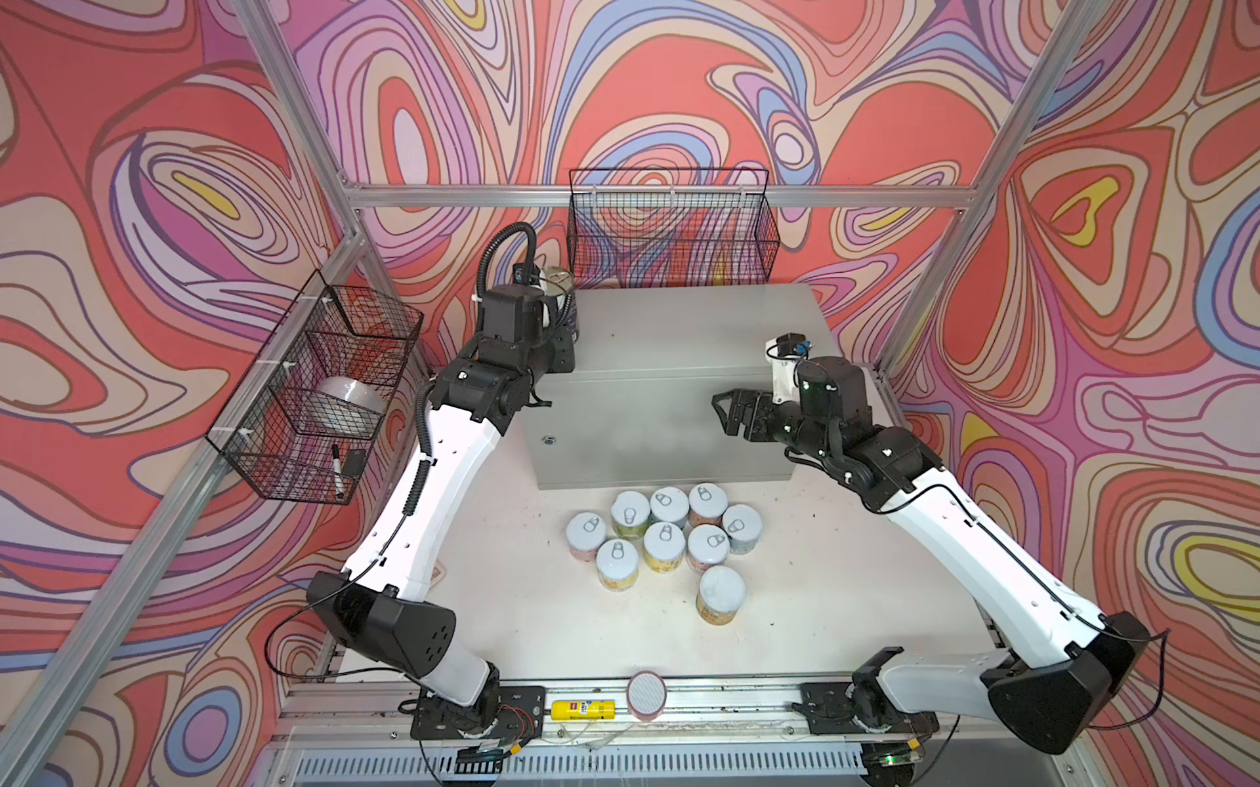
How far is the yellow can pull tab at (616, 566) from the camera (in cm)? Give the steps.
Opposite edges: (616, 538), (616, 593)
Real size ~ 9.4 cm
Apparent size = 593 - 538 = 55 px
Focal length ~ 480 px
Depth = focal length * real size / apparent size = 480 * 9.4 / 55 = 82.0 cm
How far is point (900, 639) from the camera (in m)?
0.832
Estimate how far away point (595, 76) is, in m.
0.801
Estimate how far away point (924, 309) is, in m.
1.118
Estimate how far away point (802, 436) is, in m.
0.589
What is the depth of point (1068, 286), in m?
0.745
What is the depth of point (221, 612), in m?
0.649
